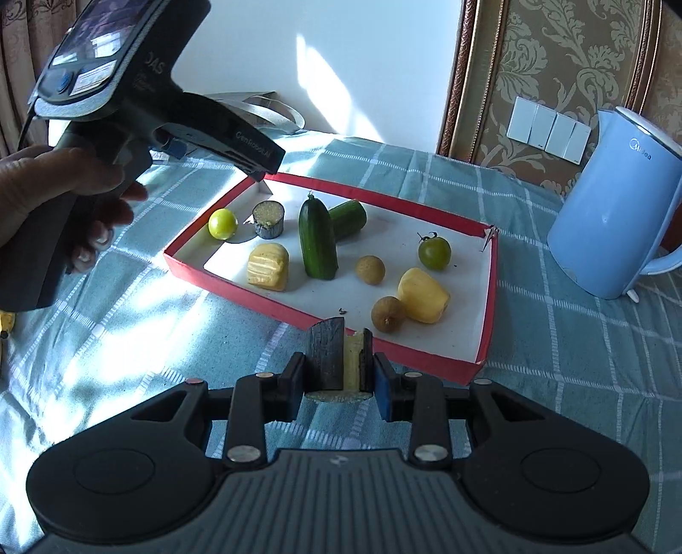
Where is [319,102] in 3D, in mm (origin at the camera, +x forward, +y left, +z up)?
(681, 45, 439)

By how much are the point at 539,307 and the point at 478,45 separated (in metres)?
0.460

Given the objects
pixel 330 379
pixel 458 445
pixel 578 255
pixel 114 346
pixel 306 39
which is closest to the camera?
pixel 330 379

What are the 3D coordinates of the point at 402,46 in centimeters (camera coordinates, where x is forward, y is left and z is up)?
(52.0, -13.3, 49.4)

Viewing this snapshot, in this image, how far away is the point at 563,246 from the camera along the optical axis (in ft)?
1.132

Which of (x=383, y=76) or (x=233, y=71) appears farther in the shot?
(x=233, y=71)

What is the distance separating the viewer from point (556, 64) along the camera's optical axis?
1.223ft

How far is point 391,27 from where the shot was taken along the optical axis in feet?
1.619

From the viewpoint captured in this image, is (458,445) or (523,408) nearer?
(523,408)

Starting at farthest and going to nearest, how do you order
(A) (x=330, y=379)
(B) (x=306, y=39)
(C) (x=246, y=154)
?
(B) (x=306, y=39) > (C) (x=246, y=154) > (A) (x=330, y=379)

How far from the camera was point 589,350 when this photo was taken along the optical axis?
265mm

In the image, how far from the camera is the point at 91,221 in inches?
5.07

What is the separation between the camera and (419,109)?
61.6 cm

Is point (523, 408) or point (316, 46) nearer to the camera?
point (523, 408)

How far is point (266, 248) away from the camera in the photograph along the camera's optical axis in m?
0.301

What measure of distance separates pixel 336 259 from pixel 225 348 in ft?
0.441

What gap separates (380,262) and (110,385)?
0.924 ft

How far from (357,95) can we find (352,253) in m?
0.504

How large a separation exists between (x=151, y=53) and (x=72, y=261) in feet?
0.367

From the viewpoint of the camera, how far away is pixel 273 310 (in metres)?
0.269

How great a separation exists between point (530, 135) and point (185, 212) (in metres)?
0.620

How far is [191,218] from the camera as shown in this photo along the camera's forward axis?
0.381 metres

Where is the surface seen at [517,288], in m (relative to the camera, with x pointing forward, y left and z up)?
(0.322, -0.203, -0.005)
